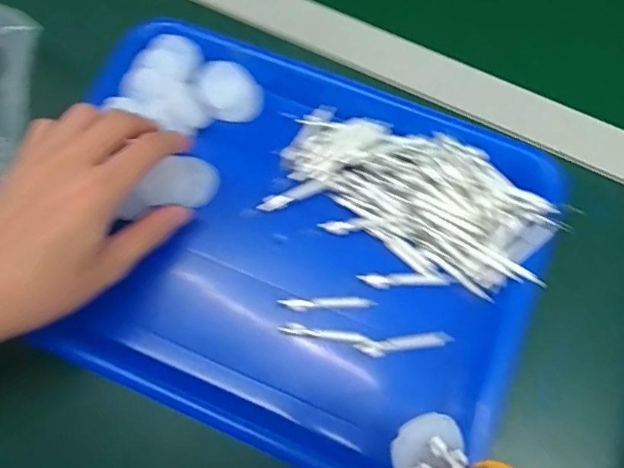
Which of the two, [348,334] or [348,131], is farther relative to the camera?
[348,131]

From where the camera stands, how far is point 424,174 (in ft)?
1.120

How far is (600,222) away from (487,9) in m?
0.468

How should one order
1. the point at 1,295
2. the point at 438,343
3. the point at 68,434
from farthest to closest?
the point at 68,434 → the point at 438,343 → the point at 1,295

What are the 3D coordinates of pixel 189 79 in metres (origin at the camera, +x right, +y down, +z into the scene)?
(-0.091, -0.115, 0.386)

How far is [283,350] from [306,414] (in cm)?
4.2

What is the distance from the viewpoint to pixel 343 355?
1.104 feet

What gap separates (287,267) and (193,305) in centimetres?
6.6

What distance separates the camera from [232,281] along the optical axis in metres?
0.350

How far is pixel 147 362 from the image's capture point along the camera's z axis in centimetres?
33.1

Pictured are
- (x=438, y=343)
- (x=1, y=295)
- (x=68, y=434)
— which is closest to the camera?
(x=1, y=295)

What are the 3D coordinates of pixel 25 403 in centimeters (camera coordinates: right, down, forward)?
(-19.9, 11.8, 36.3)

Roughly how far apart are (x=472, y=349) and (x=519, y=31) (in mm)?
594

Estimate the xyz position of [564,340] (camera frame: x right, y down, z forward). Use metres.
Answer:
(0.187, 0.079, 0.386)

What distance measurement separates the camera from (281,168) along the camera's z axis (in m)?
0.366

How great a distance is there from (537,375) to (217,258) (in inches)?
9.87

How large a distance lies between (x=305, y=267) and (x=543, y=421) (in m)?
0.207

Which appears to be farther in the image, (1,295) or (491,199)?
(491,199)

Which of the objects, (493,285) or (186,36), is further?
(186,36)

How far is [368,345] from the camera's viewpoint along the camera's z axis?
33.7cm

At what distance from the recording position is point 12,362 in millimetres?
354

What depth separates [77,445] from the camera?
37.5cm

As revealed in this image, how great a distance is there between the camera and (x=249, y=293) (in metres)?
0.348
